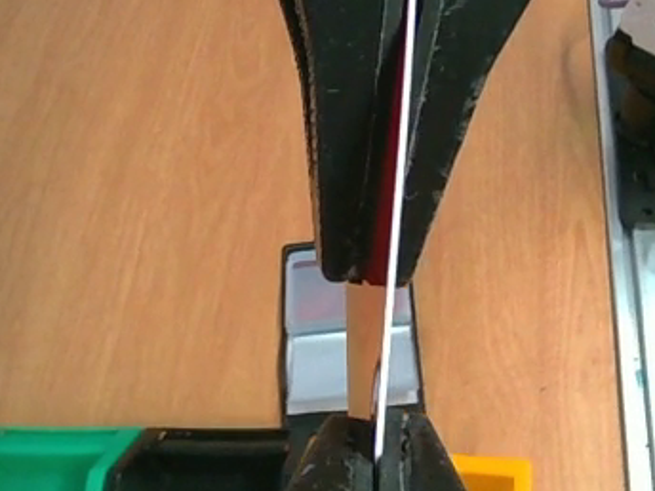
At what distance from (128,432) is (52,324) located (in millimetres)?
144

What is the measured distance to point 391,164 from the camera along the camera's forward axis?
0.311ft

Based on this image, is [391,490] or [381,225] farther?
[381,225]

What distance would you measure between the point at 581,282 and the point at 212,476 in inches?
12.20

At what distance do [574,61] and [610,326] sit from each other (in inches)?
10.31

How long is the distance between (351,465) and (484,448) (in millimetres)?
475

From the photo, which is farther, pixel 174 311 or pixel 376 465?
pixel 174 311

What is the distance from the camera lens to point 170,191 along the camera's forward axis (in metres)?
0.670

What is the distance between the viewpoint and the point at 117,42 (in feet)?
2.522

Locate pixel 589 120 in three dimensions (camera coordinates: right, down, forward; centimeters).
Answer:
(23.2, -11.0, 64.0)

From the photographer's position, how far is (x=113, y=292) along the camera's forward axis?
2.068ft

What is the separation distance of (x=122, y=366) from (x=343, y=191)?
53.5cm

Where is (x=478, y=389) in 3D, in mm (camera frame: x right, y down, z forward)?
(111, 104, 547)

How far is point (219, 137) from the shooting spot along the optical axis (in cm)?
69.0

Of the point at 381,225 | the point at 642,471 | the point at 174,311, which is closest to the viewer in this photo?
the point at 381,225

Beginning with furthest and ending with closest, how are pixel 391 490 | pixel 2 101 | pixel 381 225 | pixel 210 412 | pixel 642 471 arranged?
pixel 2 101 → pixel 210 412 → pixel 642 471 → pixel 381 225 → pixel 391 490

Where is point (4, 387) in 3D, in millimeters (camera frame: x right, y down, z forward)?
(-252, 110, 606)

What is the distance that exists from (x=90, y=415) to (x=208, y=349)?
3.91 inches

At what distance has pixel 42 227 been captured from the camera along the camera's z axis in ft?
2.208

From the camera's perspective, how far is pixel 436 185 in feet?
0.329

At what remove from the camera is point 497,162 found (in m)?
0.634

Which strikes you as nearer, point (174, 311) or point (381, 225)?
point (381, 225)

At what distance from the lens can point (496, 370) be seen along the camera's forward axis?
55.1 centimetres
